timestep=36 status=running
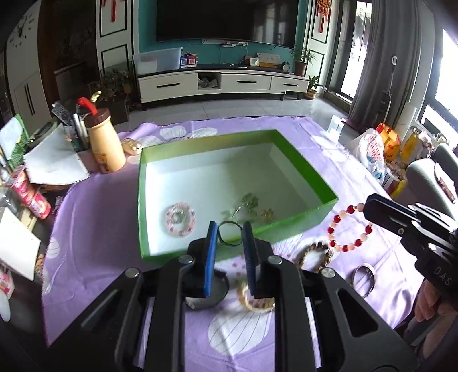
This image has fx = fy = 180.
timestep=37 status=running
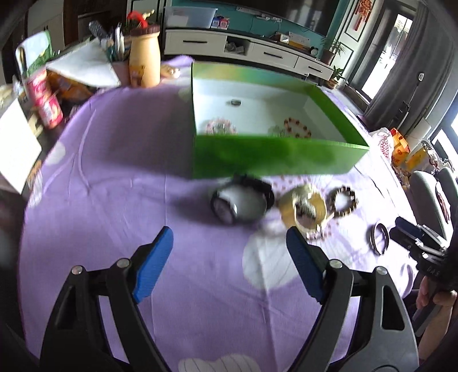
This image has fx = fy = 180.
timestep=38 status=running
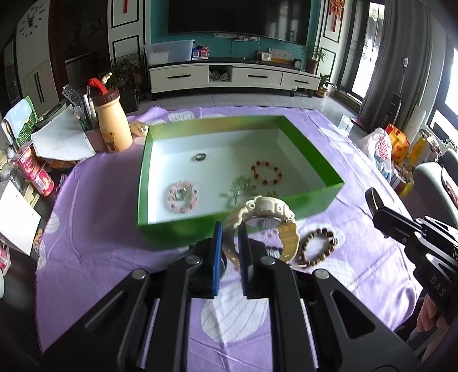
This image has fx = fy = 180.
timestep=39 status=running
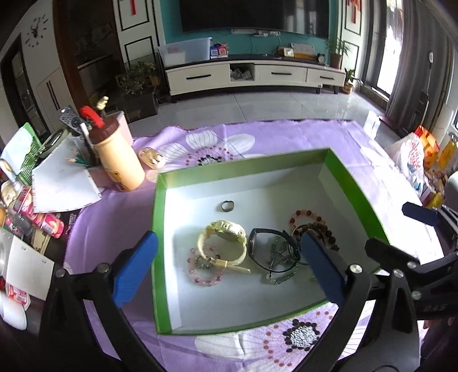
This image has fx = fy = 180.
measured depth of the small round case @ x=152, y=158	35.0 cm
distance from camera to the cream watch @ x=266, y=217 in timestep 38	13.2 cm
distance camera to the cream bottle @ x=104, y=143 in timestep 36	29.5 cm
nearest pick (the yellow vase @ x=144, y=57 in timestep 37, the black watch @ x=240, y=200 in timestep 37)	the black watch
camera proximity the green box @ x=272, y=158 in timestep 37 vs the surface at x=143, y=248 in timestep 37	the surface at x=143, y=248 in timestep 37
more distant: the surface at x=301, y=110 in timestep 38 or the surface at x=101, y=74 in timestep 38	the surface at x=101, y=74 in timestep 38
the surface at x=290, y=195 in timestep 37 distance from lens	18.6 cm
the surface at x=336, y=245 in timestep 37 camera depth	19.4 cm
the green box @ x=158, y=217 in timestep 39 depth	20.6 cm
